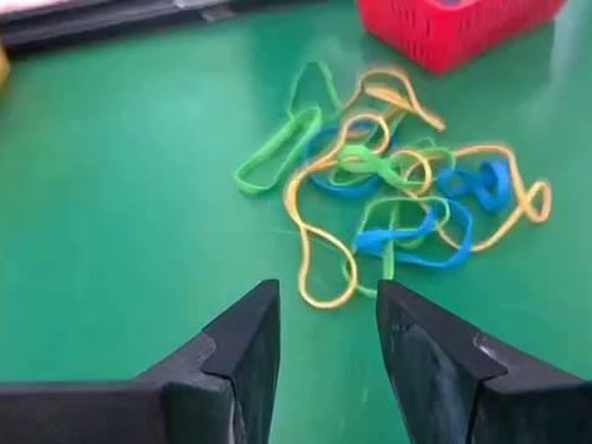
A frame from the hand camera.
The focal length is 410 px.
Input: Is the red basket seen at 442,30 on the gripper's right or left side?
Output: right
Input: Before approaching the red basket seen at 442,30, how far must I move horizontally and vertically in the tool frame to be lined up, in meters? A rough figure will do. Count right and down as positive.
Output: 0.09, -0.09
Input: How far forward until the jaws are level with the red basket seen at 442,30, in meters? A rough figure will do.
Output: 0.19
